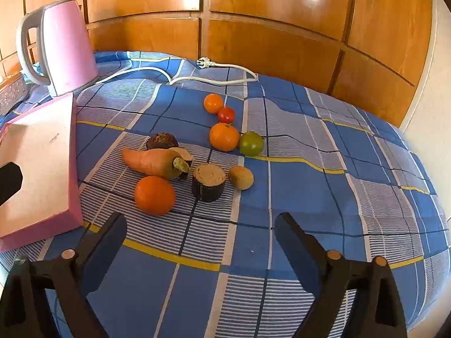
Operator: After a horizontal mirror of the image, is the pink kettle found to the right or left of the green fruit near <250, 141>?
Robot: right
Operator: Suppose the green fruit near <250, 141> stays put and the pink kettle is blown away from it. Would the pink kettle drift to the right in the photo?
Robot: no
Operator: Turn the image a quarter turn counterclockwise. Which of the green fruit near <250, 141> or the pink kettle would then be further left?
Robot: the pink kettle
